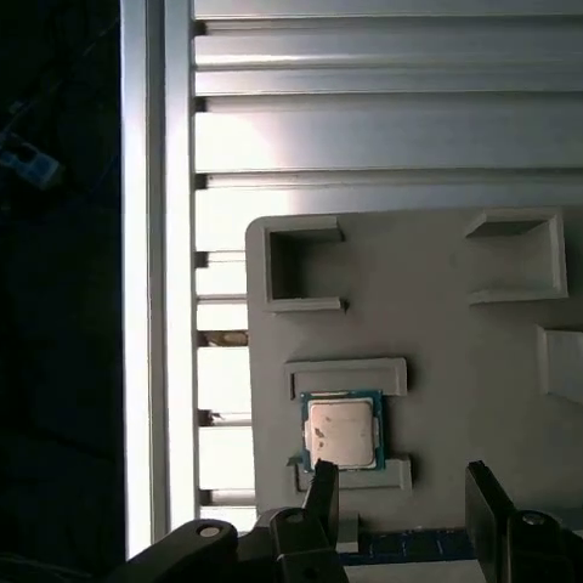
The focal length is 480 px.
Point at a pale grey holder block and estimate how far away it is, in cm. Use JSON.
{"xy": [520, 239], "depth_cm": 23.3}
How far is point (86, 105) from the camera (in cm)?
108.2
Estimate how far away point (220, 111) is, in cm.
24.6
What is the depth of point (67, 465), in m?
1.062
